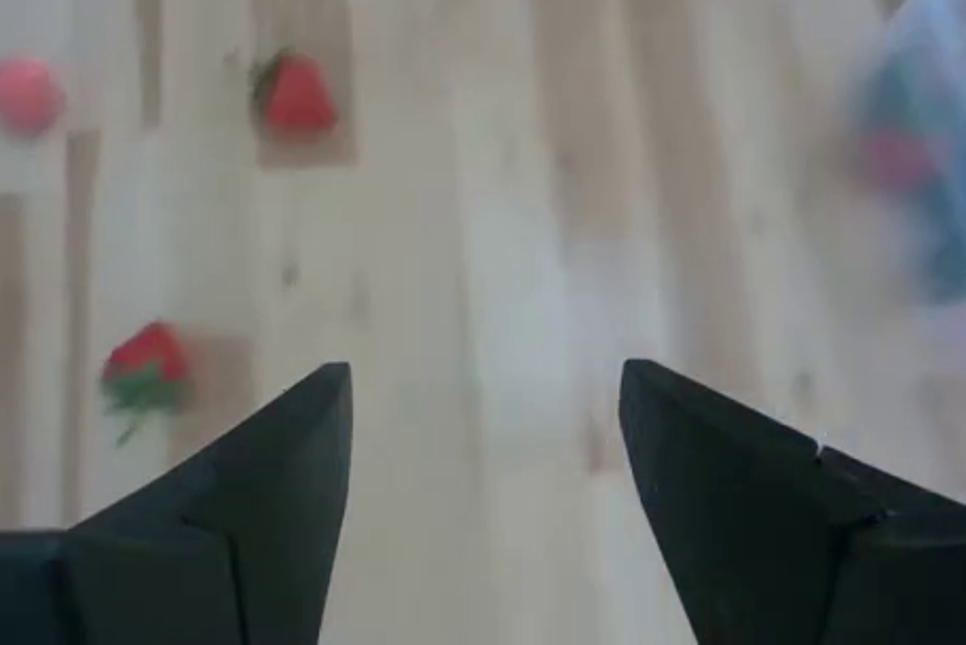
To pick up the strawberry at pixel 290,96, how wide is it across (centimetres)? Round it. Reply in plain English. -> Close to 3 cm.
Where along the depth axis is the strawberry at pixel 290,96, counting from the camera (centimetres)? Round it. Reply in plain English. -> Somewhere near 30 cm.
